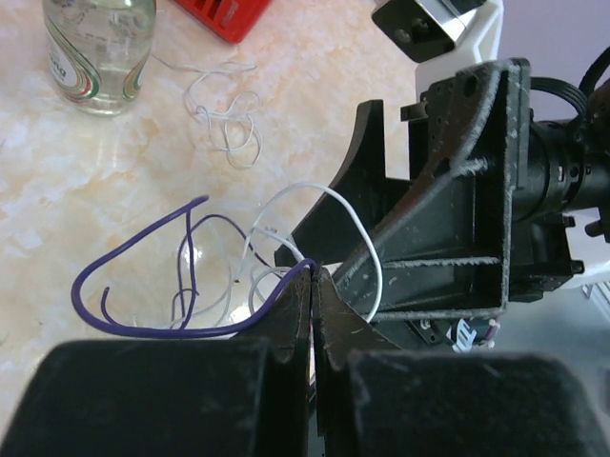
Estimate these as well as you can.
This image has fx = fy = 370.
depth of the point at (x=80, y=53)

The point at (x=80, y=53) lies at roughly 9.5 in from the camera.

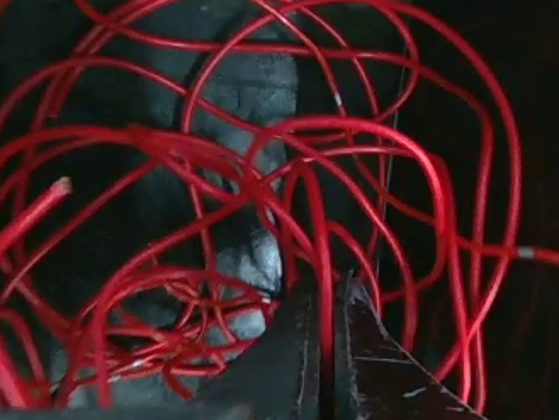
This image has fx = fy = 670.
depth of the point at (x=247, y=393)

The point at (x=247, y=393) lies at roughly 3.3 in from the camera.

